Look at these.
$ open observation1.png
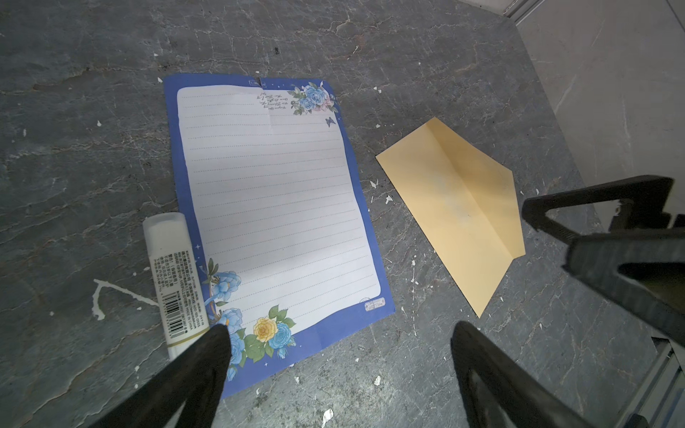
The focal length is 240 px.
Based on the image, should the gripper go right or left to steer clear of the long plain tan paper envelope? left
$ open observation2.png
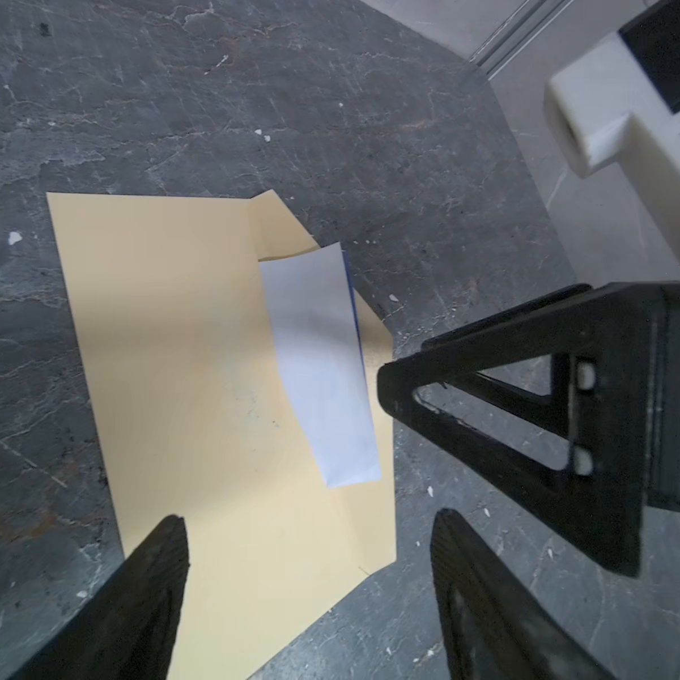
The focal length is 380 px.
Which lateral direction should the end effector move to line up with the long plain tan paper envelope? left
